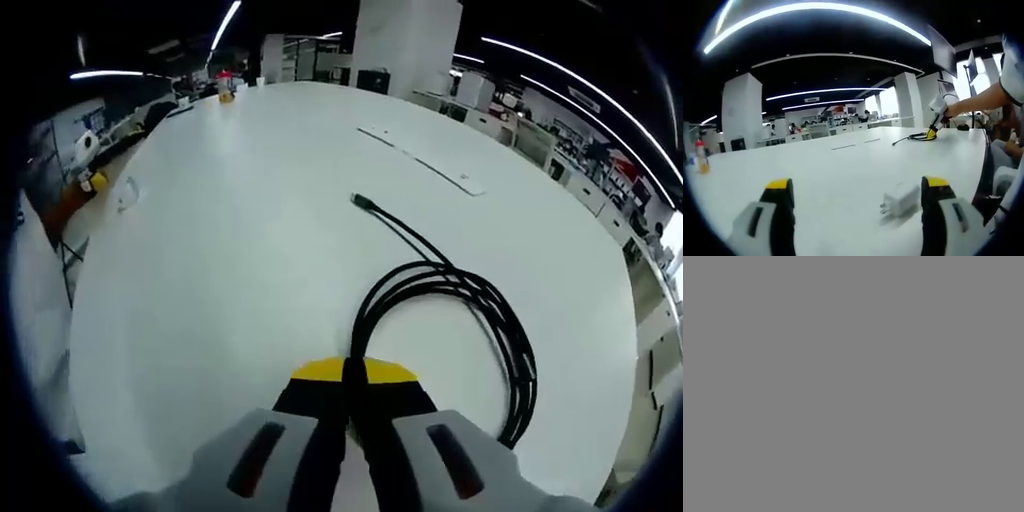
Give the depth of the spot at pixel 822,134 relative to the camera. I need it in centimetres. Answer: 218
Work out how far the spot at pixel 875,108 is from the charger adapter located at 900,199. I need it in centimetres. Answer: 599
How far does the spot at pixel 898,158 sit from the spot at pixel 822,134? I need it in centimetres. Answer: 201
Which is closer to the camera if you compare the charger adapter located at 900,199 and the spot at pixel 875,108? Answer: charger adapter located at 900,199
